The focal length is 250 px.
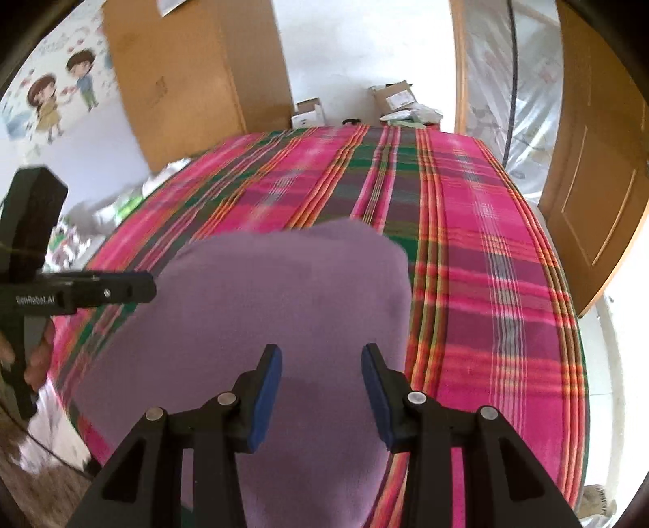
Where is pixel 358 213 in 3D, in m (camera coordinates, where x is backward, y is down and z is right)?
(-0.274, -0.081, 0.041)

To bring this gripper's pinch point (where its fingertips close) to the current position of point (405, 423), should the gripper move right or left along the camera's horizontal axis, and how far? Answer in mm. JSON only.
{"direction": "right", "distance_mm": 25}

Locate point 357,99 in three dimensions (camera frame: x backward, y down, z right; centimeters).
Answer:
(-113.2, -106.2, 20.4)

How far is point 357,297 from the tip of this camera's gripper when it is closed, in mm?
49

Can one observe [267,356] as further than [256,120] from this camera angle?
No

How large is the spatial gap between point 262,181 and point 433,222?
269mm

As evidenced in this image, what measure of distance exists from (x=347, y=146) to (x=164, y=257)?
0.375 meters

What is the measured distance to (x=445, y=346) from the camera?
6.28 inches

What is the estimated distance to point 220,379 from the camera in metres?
0.130

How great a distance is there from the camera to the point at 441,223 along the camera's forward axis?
0.246 meters

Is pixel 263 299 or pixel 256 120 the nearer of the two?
pixel 263 299

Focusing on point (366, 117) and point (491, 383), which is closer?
point (491, 383)

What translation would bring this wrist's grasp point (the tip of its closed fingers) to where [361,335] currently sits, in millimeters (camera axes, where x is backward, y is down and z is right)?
(-14, -7, 22)

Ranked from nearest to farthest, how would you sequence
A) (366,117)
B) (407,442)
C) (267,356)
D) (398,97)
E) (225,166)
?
(407,442) → (267,356) → (225,166) → (398,97) → (366,117)

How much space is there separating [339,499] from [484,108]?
1.906 meters

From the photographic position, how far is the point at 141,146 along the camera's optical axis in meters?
1.064

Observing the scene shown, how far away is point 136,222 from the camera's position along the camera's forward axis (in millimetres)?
390

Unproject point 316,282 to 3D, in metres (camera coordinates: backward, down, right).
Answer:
(-0.172, -0.002, -0.004)

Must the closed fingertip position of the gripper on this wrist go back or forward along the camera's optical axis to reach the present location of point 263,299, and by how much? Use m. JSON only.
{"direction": "forward", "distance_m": 0.038}

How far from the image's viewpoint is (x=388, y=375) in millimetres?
89

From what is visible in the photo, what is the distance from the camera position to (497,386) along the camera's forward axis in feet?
0.431

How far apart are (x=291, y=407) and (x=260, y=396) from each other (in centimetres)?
4.3

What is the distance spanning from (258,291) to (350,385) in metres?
0.091

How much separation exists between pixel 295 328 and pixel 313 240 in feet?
0.280

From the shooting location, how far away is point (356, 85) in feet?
3.501

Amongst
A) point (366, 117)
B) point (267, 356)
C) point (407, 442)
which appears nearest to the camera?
point (407, 442)

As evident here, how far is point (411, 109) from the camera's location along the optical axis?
944mm
